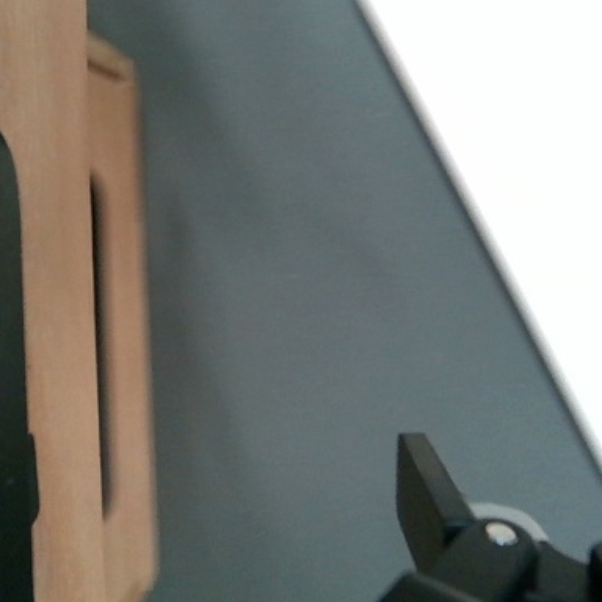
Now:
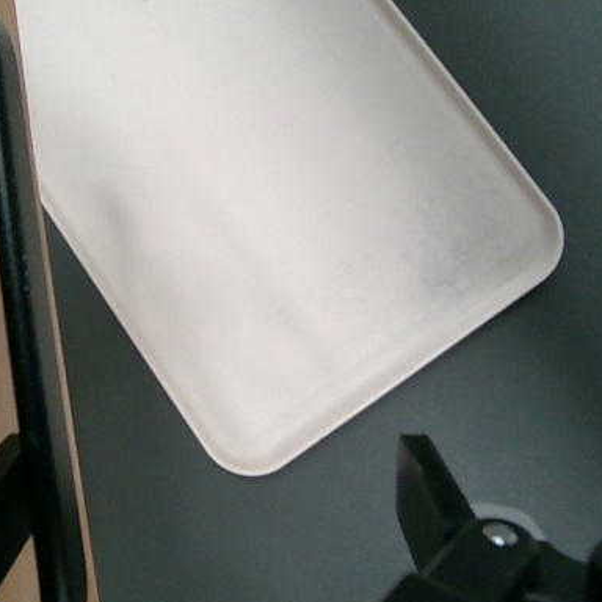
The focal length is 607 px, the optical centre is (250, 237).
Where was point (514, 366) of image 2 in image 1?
out of view
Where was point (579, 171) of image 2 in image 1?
out of view
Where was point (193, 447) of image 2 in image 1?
[595, 478]
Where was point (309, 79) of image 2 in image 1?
out of view
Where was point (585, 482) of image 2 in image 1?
out of view
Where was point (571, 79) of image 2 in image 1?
out of view
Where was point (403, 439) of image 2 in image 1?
on the gripper
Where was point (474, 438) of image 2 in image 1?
out of view
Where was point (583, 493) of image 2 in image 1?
out of view
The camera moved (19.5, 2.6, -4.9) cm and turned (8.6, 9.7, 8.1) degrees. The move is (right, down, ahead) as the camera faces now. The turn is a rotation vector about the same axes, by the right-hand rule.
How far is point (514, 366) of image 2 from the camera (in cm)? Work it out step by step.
Match in image 1: out of view, so can't triangulate
Depth by eye: about 38.5 cm
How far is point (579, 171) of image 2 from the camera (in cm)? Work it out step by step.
Match in image 1: out of view, so can't triangulate
Depth by eye: about 39.5 cm
